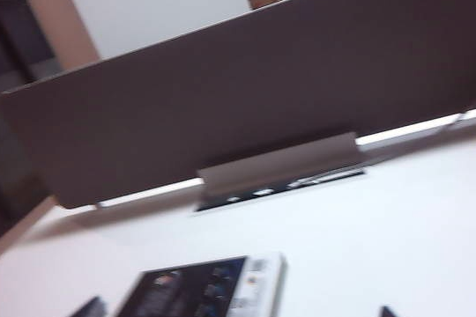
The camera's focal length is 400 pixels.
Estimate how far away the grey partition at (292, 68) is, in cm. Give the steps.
Actual size: about 29.3 cm
Edges: (272, 5), (316, 139)
Size in the image = sqrt((316 - 272)^2 + (139 - 5)^2) = 141 px
Depth = focal length * actual size / size in the image = 400 * 29.3 / 141 = 83.1 cm
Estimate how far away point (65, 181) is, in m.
1.00
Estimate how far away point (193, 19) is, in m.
1.79
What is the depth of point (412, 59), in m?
0.79
